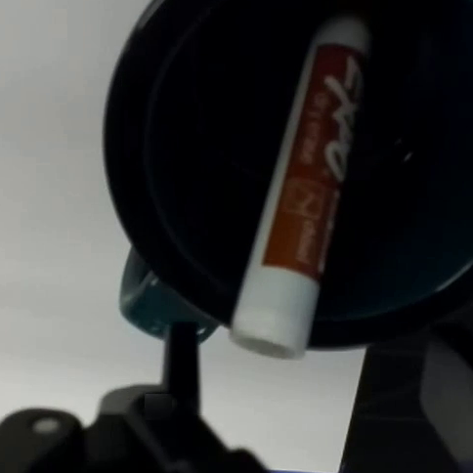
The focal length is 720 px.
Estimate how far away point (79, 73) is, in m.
0.24
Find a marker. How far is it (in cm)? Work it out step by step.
Position in the image: (270, 329)
Edge pixels: (273, 175), (339, 193)
Size in pixels = √((339 − 273)² + (193 − 175)²) = 68 px
True size ≈ 1.7 cm
Depth = focal length × true size / size in pixels = 720 × 1.7 / 68 = 18.0 cm
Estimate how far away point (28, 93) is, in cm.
24.7
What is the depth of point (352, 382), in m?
0.30
